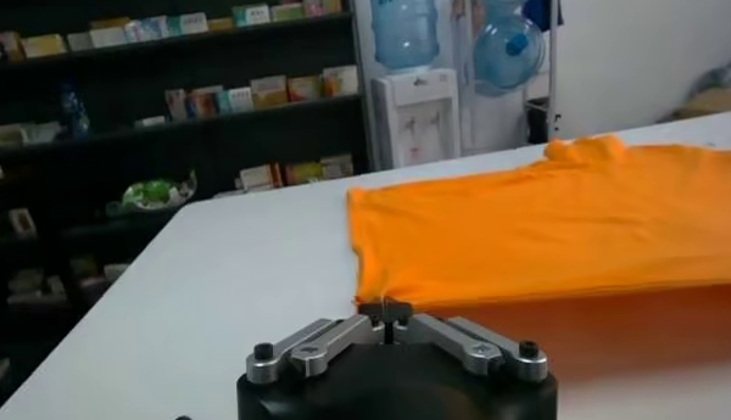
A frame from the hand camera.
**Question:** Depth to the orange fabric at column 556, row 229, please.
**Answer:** approximately 43.0 centimeters

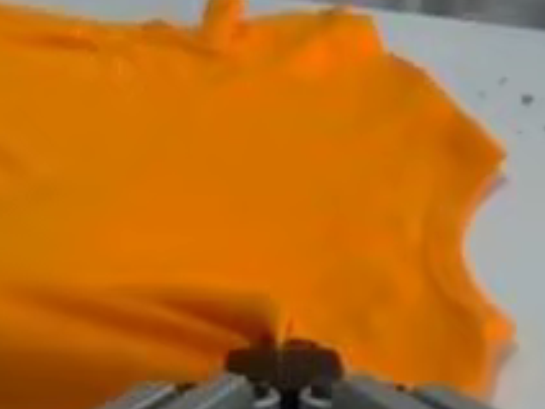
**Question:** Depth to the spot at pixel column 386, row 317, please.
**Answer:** approximately 35.5 centimeters

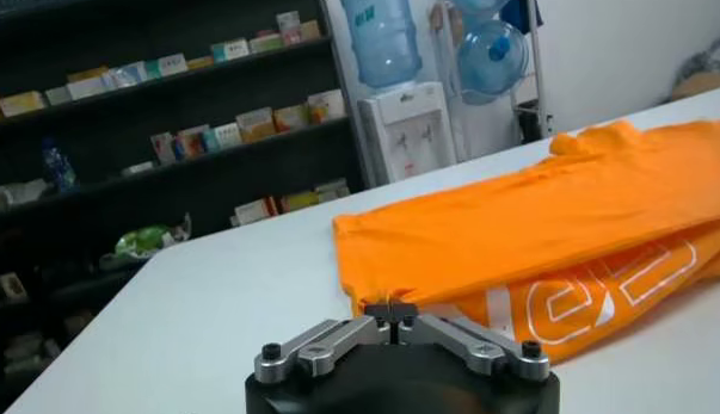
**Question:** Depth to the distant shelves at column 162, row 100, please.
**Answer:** approximately 171.7 centimeters

